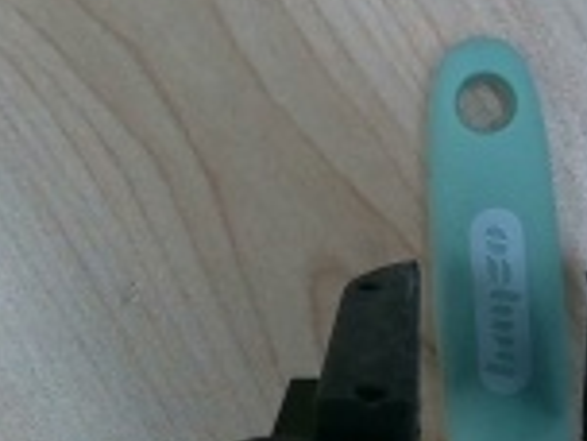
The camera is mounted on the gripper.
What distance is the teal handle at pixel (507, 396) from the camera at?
~0.094 m
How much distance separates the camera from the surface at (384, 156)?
~0.118 m
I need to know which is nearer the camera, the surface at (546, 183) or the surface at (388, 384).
The surface at (388, 384)
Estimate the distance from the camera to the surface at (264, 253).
~0.121 m
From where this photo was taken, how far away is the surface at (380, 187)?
~0.118 m
